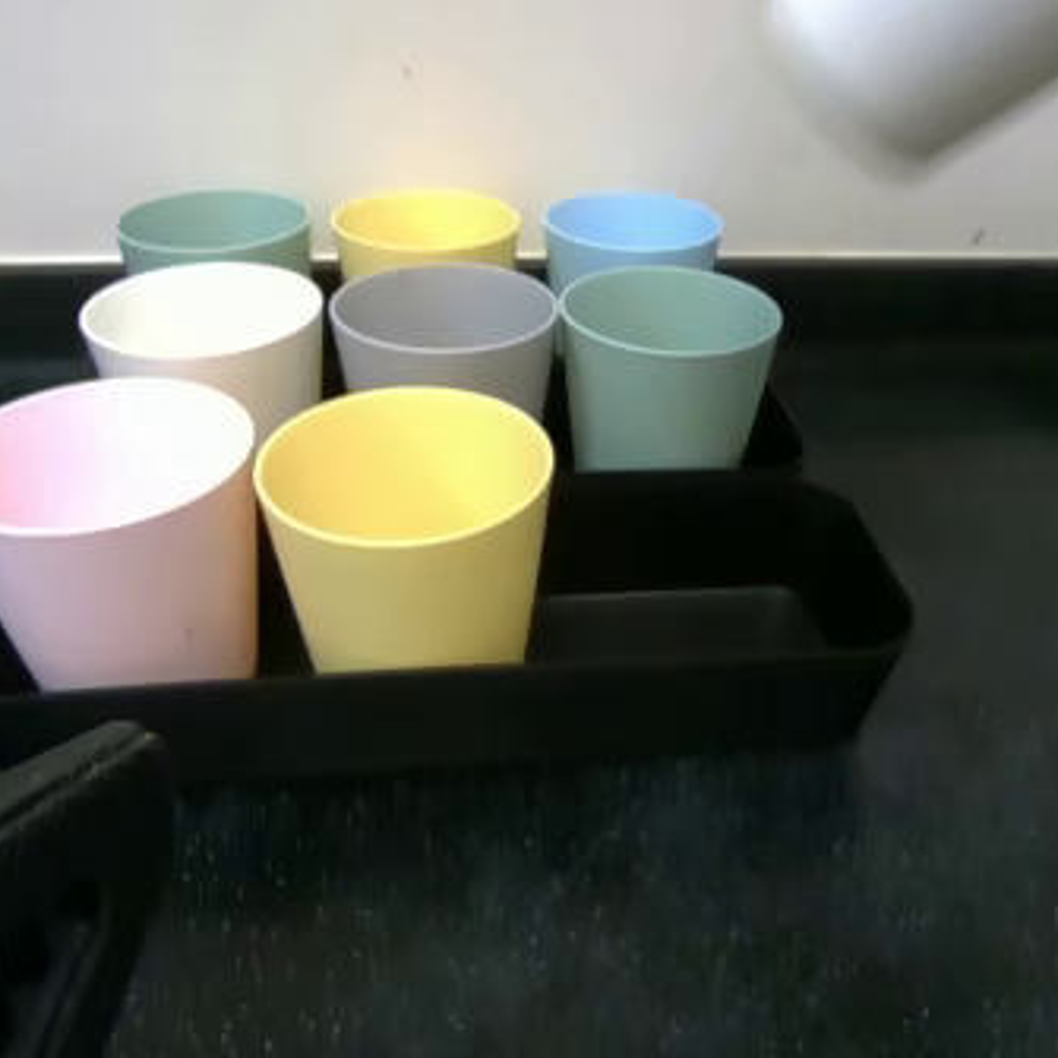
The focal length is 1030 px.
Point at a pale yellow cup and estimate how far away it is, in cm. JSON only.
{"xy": [405, 472], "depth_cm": 29.3}
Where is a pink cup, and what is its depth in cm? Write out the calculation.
Location: (90, 484)
Opposite edges: (91, 383), (91, 686)
Size in pixels = 686 - 383 = 303 px
Physical size ~ 8.1 cm
Depth = focal length * physical size / size in pixels = 1030 * 8.1 / 303 = 27.5 cm
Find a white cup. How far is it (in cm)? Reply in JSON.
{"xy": [216, 320], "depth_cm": 35.4}
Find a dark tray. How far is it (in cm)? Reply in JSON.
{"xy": [721, 611], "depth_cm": 34.5}
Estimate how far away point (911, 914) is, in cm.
25.3
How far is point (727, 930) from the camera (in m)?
0.248
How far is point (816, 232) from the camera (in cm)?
50.1
